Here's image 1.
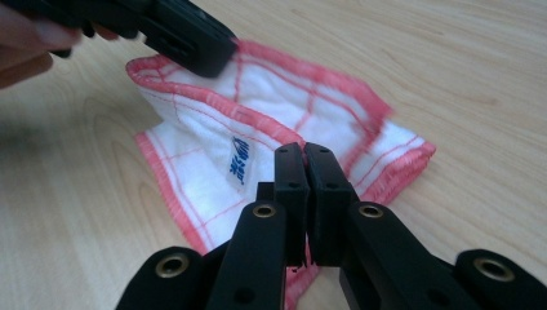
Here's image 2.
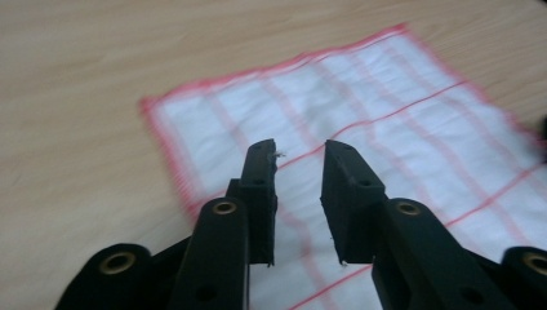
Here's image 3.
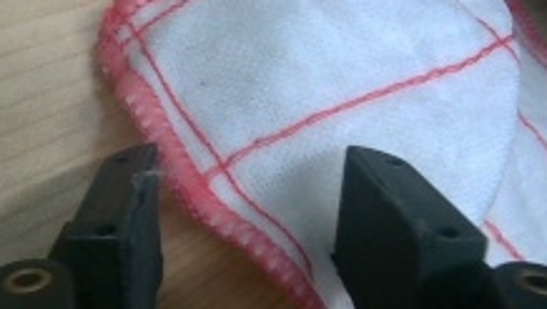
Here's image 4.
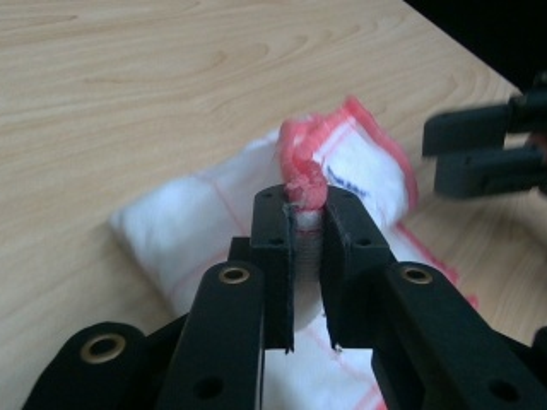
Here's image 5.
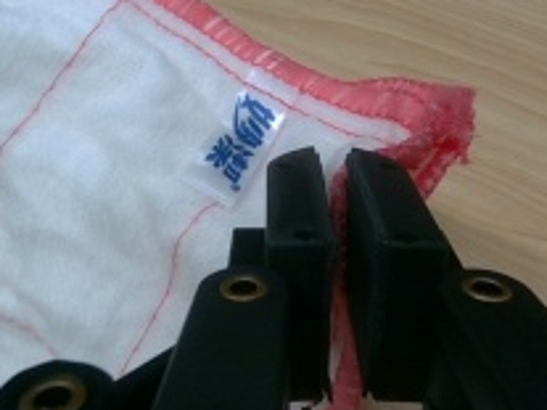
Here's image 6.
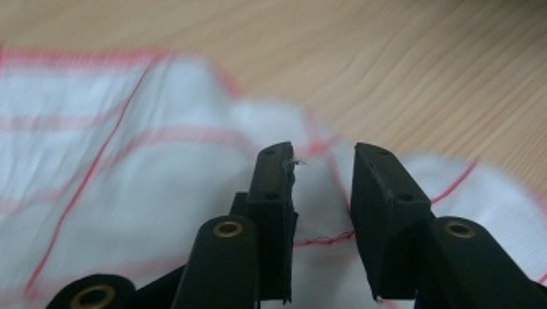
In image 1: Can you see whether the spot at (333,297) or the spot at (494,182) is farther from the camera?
My answer is the spot at (494,182).
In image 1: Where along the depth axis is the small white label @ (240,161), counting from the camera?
The depth is 0.15 m.
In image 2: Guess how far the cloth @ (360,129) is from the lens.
It's roughly 0.22 m from the lens.
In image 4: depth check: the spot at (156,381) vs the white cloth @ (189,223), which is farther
Farther: the white cloth @ (189,223)
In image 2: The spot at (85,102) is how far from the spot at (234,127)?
Roughly 0.11 m in a straight line.
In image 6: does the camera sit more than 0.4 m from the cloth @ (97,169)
nope
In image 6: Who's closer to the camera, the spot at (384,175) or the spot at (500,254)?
That would be the spot at (500,254).
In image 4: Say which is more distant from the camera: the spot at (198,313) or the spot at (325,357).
My answer is the spot at (325,357).
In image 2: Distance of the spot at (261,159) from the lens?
The camera is 0.09 m from the spot at (261,159).
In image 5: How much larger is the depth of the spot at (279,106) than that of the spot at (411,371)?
Something like 0.04 m.
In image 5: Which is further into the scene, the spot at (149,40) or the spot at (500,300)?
The farther one is the spot at (149,40).
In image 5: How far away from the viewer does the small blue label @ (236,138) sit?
0.11 m from the camera.
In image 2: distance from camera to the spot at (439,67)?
It's roughly 0.27 m from the lens.
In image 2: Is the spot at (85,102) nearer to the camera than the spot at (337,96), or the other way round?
The spot at (85,102).
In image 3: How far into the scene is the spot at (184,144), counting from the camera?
0.10 m, roughly.
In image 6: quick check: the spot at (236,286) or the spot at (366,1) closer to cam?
The closer one is the spot at (236,286).
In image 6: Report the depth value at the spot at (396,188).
I'd estimate 0.08 m.
